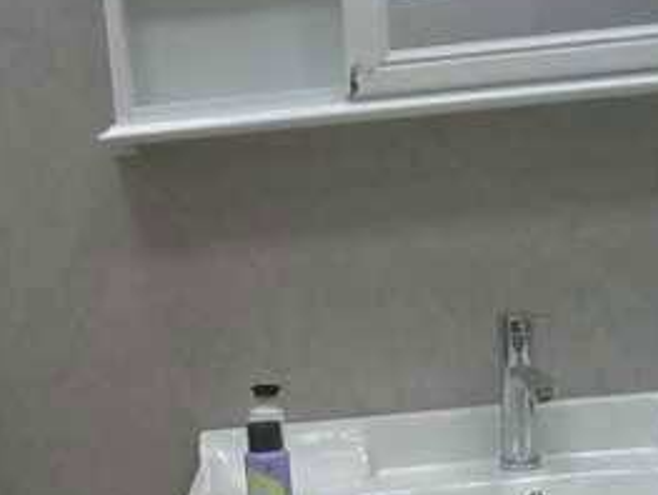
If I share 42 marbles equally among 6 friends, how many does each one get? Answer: Each friend gets 7 marbles.
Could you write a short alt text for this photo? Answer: A white washbasin with a tap and toiletries stands below a white wall cabinet against a grey wall.
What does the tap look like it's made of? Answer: Shiny chrome-like metal
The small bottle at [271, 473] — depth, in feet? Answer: ~3.1 ft
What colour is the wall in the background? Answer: The wall is grey.
